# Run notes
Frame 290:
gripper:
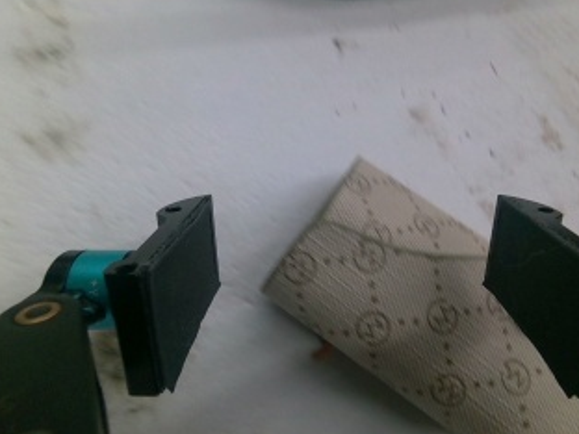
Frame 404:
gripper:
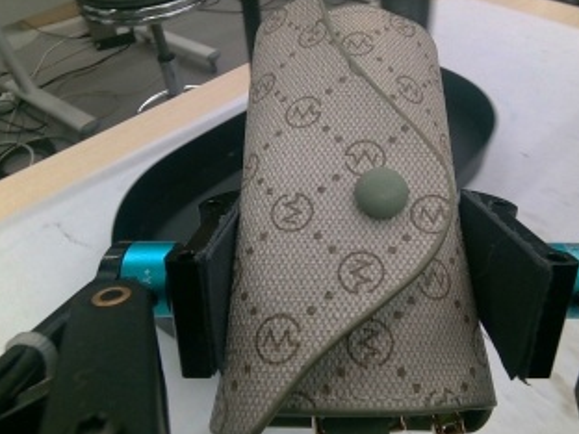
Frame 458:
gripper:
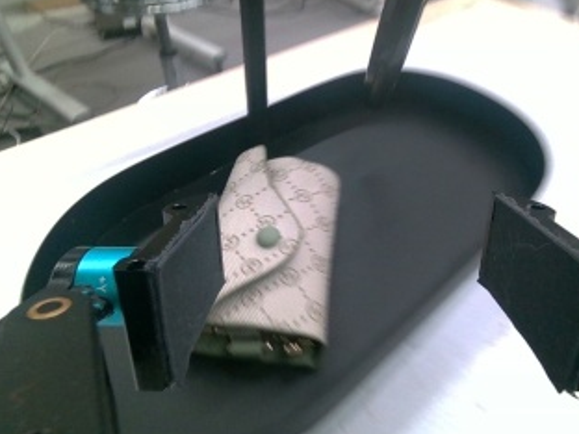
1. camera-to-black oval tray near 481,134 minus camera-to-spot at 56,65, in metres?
-1.379 m
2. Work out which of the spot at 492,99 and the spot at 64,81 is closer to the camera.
the spot at 492,99
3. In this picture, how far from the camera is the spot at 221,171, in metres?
0.248 m
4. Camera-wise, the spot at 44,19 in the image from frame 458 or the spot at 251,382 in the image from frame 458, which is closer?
the spot at 251,382 in the image from frame 458
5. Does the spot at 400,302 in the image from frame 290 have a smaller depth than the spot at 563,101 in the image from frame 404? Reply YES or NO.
YES
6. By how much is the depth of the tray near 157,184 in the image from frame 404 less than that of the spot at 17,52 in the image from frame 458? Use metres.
1.168 m
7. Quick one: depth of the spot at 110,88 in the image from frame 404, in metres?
1.650 m
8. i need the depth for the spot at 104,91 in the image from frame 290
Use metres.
0.150 m
